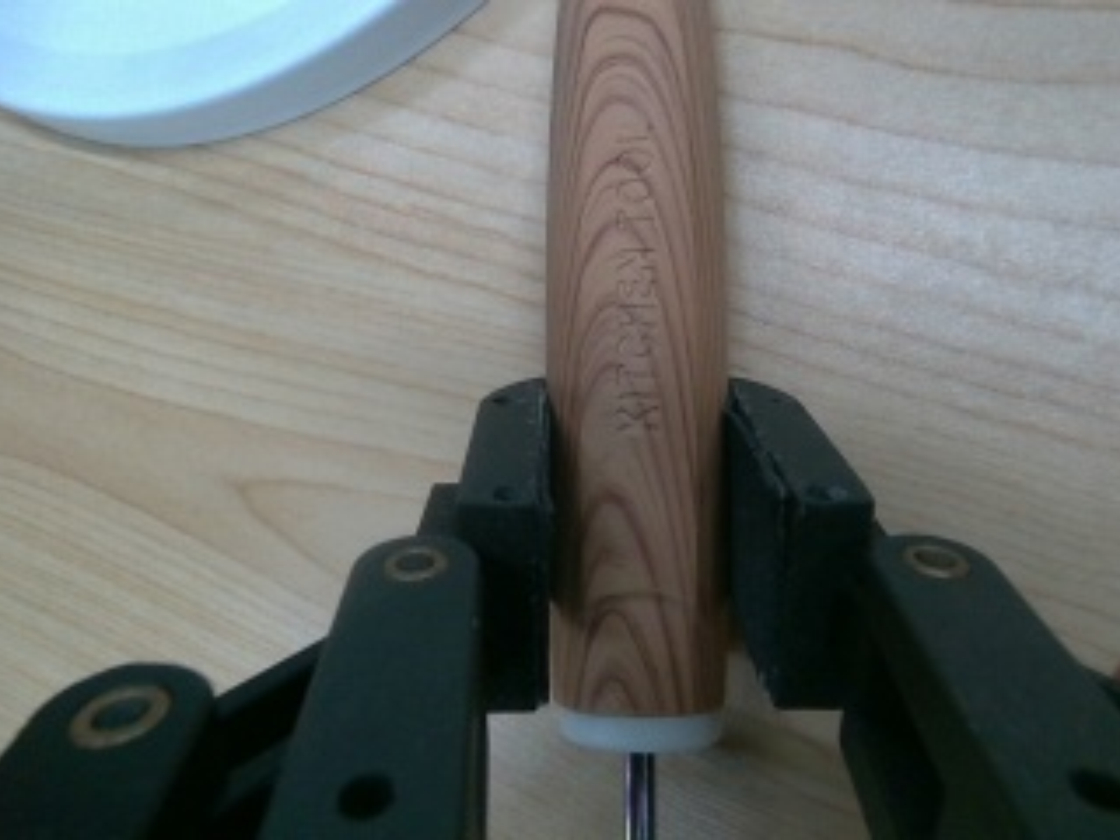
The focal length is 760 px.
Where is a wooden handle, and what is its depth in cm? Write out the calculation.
Location: (635, 337)
Endpoints: (547, 358), (722, 358)
Span in pixels = 722 − 547 = 175 px
Actual span ≈ 2.1 cm
Depth = focal length × actual span / span in pixels = 760 × 2.1 / 175 = 9.1 cm
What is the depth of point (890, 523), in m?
0.10
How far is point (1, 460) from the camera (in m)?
0.15
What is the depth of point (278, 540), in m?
0.13
